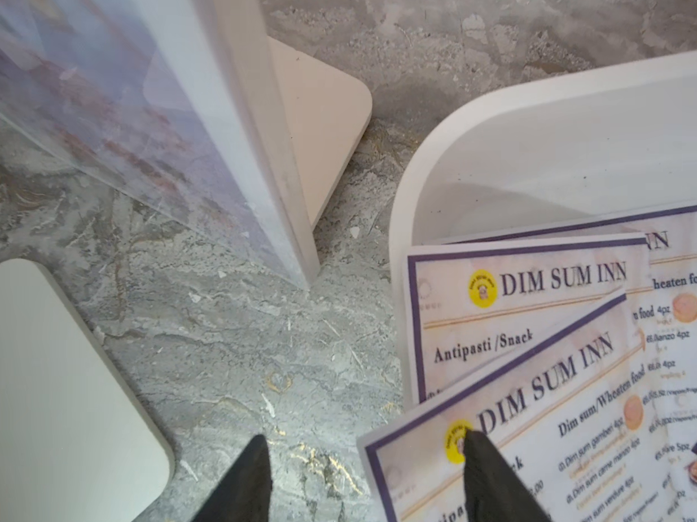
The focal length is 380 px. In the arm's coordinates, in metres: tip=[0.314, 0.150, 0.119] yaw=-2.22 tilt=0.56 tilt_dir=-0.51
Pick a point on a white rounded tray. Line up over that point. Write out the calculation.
White rounded tray: at (496, 141)
Where the gripper would land: (377, 436)
Error right in the picture ~ 0.042 m
Error up in the picture ~ 0.090 m
Picture right, in the arm's axes = (cos(yaw), sin(yaw)) = (cos(-2.22), sin(-2.22)) = (-0.605, -0.797)
Picture up, in the arm's axes = (-sin(yaw), cos(yaw)) = (0.797, -0.605)
Move = error right * picture right + error up * picture up = 0.042 * (-0.605, -0.797) + 0.090 * (0.797, -0.605) = (0.046, -0.088) m
New position = tip + move = (0.314, 0.150) + (0.046, -0.088) = (0.360, 0.062) m
Distance to move = sqrt(0.046**2 + (-0.088)**2) = 0.099 m
Lined up before the move (within 0.02 m)? 0.099 >= 0.02, so no
